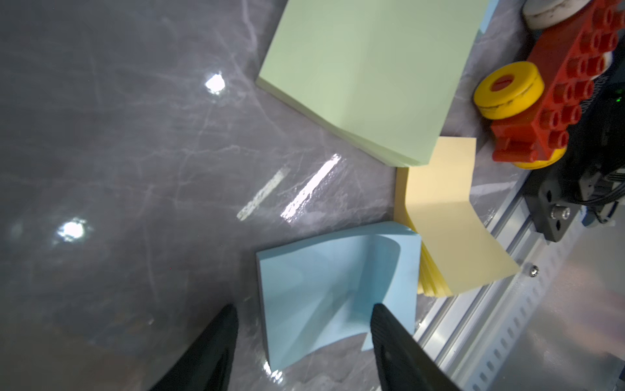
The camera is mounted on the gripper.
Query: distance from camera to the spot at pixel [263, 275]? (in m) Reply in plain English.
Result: The estimated depth of the spot at pixel [263, 275] from the camera is 0.091 m.
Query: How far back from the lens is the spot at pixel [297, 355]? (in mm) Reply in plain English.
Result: The spot at pixel [297, 355] has a depth from the camera of 102 mm.
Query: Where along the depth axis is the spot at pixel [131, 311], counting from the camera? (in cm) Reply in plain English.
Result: From the viewpoint of this photo, the spot at pixel [131, 311] is 8.2 cm away.
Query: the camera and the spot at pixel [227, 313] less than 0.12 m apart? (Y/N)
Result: Y
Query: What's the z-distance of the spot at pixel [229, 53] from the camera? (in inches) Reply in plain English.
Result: The spot at pixel [229, 53] appears at a camera distance of 3.2 in.
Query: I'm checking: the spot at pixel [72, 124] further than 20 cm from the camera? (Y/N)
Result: N
